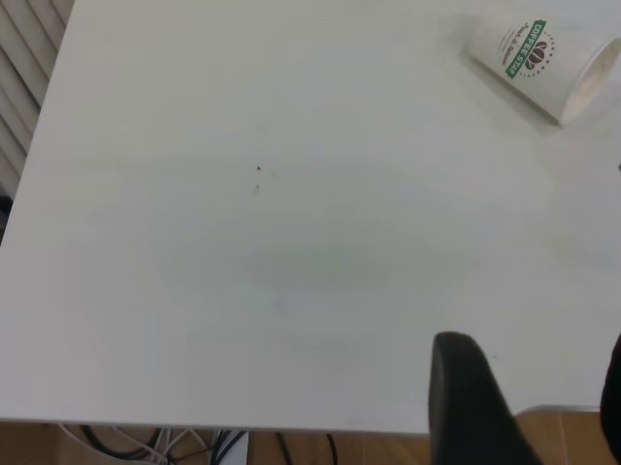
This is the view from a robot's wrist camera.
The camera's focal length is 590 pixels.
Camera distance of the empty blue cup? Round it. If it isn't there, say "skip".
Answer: skip
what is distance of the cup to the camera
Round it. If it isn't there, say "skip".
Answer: Approximately 53 cm.
